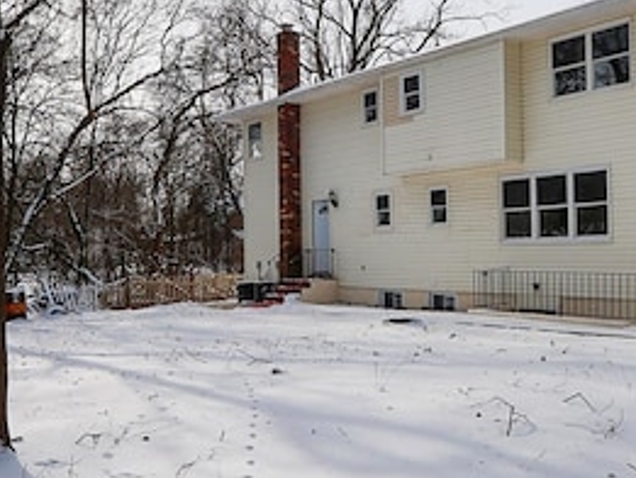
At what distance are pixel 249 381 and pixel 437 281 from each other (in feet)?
29.6

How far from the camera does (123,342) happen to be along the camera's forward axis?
10.6 metres

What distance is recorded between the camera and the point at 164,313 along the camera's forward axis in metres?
15.5

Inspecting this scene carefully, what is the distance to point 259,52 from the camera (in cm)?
2674

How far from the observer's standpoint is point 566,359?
760 cm

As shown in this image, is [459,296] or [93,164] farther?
[93,164]

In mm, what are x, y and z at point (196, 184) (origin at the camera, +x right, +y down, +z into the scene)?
(-5526, -2496, 33331)

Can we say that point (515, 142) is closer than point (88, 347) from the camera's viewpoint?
No

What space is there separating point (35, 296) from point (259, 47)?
12327mm

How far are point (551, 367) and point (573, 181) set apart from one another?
262 inches

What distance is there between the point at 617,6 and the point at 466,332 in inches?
230

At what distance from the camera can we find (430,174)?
15227mm

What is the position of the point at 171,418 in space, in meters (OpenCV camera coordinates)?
(-1.12, 1.37, 5.61)

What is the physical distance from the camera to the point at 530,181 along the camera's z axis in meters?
13.6

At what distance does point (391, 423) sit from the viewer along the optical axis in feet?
16.8

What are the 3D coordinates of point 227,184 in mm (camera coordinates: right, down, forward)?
(-4029, -2461, 32835)

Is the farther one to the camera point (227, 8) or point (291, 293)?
point (227, 8)

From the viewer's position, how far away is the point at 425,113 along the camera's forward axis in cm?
1475

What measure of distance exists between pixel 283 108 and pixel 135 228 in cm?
1333

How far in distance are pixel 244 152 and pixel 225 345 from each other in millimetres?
11383

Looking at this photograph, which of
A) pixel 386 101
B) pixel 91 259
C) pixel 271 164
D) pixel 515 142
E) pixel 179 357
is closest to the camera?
pixel 179 357

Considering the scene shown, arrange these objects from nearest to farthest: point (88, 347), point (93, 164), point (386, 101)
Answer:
1. point (88, 347)
2. point (386, 101)
3. point (93, 164)

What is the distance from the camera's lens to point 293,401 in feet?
19.4
